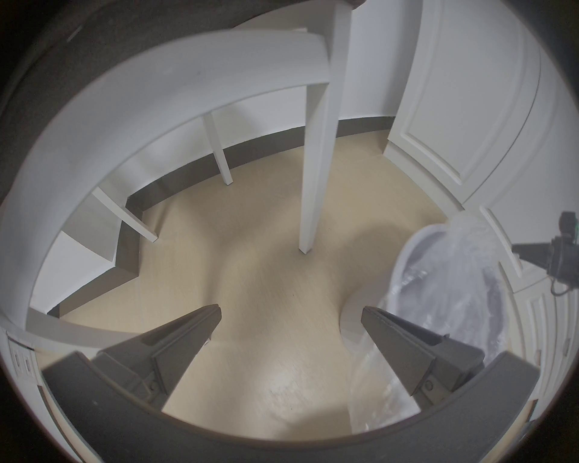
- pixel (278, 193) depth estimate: 0.494 meters
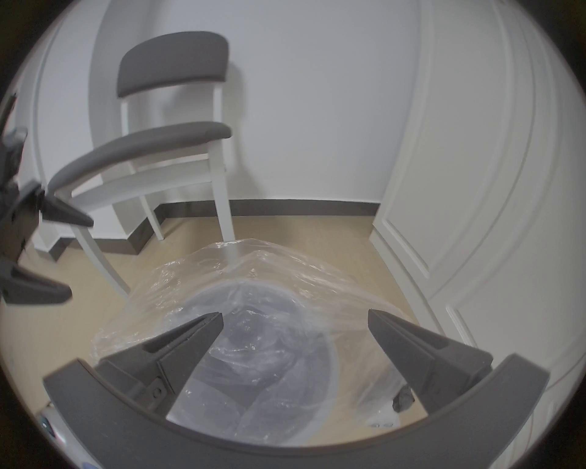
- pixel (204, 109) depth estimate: 0.462 meters
